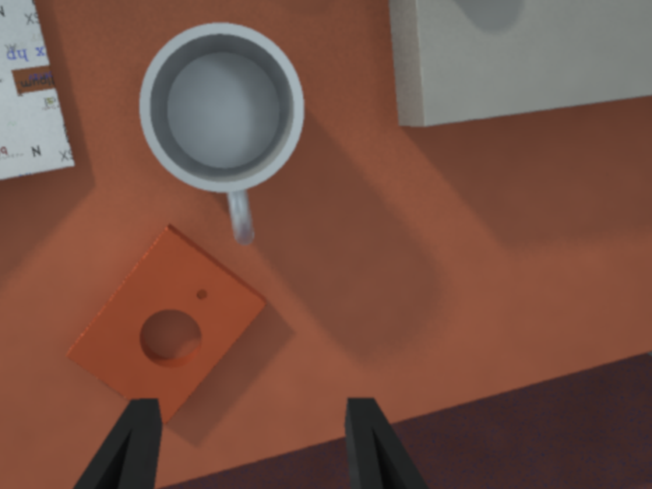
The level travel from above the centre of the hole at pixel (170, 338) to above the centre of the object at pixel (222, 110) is 5 in.
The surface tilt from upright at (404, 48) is 0°.
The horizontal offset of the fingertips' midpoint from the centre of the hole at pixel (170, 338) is 3 in.
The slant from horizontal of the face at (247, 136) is 0°.
